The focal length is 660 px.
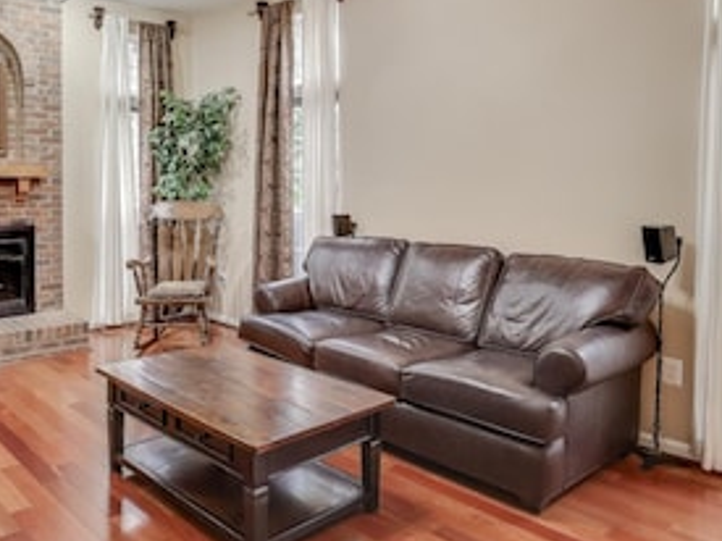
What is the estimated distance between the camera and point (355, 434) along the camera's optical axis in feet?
8.56

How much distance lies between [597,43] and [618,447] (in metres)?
1.98

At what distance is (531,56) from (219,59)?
10.1 feet

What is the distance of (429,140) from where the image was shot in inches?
164

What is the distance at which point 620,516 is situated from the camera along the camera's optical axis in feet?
9.11

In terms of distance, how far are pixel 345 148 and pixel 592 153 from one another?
1.81 metres

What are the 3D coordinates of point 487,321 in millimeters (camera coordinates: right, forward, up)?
(647, 3601, -247)

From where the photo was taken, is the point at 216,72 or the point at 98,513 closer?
the point at 98,513

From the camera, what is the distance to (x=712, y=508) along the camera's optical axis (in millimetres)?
2868

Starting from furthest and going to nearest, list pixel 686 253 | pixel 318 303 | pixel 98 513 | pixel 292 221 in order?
pixel 292 221, pixel 318 303, pixel 686 253, pixel 98 513

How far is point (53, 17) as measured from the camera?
4948 millimetres

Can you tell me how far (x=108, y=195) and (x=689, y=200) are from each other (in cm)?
433

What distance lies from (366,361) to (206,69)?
3.68m

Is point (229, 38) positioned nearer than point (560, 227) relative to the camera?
No

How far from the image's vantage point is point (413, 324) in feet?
12.7

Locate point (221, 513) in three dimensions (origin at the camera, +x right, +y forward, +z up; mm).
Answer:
(-521, 2458, -867)

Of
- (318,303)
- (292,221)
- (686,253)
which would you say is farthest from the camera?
(292,221)

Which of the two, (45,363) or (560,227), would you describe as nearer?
(560,227)

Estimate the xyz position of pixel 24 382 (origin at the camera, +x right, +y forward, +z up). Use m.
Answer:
(-2.12, 4.05, -0.68)

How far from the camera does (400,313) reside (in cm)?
392

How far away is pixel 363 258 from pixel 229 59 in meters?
2.51

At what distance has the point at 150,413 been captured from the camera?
2.66 meters

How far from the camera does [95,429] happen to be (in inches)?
132
